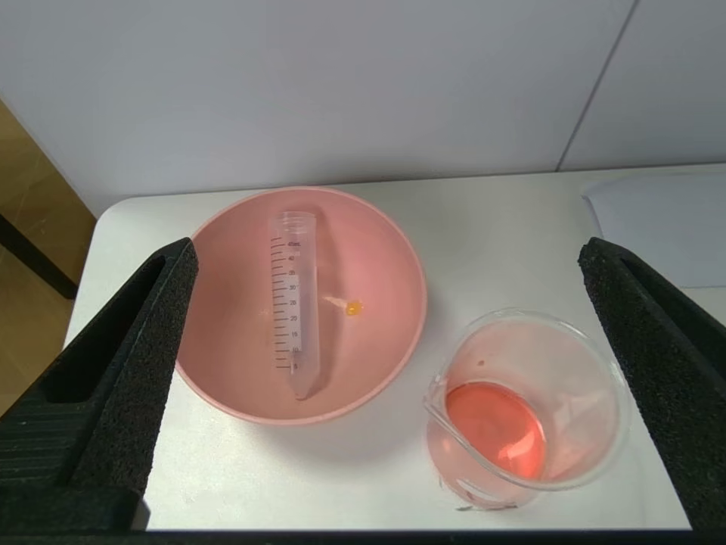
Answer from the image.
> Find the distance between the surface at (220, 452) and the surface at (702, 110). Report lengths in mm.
420 mm.
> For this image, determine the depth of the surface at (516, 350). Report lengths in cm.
26.7 cm.
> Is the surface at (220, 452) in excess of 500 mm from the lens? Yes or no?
No.
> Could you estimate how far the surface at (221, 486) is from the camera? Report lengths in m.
0.295 m.
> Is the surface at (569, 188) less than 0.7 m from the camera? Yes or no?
Yes.
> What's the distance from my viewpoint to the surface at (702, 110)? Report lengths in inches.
14.4 in.
